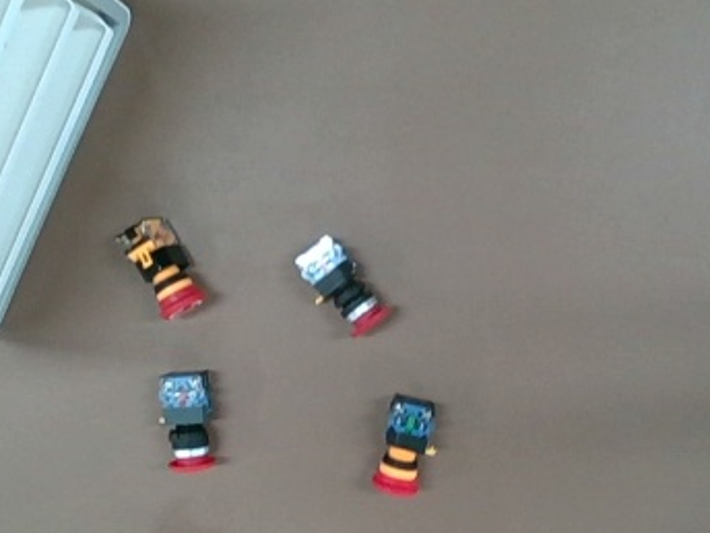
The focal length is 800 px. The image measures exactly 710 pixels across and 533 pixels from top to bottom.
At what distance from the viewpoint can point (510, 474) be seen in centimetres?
64.8

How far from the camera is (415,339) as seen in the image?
2.122ft

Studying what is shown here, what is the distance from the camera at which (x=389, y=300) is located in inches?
25.44

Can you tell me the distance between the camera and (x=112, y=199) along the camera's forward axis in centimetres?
65.4

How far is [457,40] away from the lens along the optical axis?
63.2cm

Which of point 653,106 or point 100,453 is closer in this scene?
point 653,106

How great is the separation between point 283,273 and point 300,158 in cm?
9.3

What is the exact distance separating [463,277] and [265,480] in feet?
0.770

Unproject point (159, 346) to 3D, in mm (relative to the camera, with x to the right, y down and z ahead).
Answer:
(-160, 66, 659)

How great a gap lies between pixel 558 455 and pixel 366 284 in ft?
0.695

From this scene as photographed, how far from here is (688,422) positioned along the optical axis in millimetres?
638

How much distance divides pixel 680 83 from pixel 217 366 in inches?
16.96

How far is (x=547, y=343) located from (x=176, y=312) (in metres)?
0.298

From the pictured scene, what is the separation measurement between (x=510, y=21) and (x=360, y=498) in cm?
40.1

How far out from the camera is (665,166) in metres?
0.629

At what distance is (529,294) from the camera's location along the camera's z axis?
64.0 cm

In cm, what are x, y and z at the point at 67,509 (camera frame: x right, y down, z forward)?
(-24.4, 20.6, 67.1)

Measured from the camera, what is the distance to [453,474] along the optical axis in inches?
25.63

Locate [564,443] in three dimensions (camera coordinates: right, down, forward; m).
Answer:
(0.172, 0.145, 0.645)
